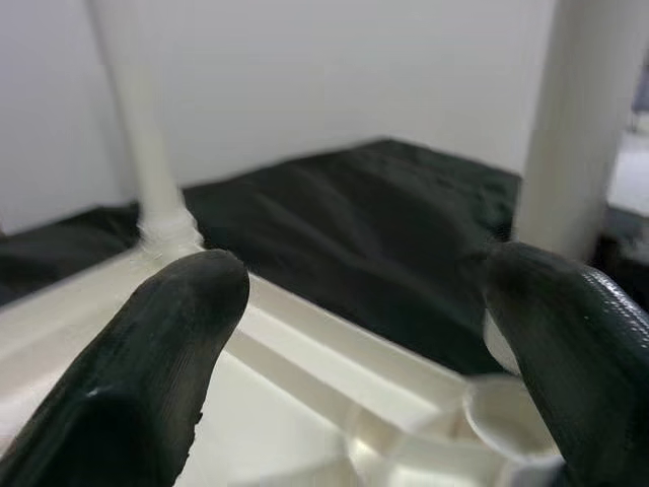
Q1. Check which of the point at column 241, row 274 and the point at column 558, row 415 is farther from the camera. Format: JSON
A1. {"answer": "point at column 241, row 274"}

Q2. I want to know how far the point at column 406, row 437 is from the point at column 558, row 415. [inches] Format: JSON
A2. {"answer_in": 6.8}

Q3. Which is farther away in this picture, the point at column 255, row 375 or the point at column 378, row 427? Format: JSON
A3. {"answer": "point at column 255, row 375"}

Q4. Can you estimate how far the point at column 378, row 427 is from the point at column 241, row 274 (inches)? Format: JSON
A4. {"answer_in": 7.0}

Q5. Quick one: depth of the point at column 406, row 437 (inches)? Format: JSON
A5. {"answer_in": 8.9}

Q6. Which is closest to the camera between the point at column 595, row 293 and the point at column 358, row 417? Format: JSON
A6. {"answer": "point at column 595, row 293"}

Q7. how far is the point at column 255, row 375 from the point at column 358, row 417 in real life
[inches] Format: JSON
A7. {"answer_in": 3.0}

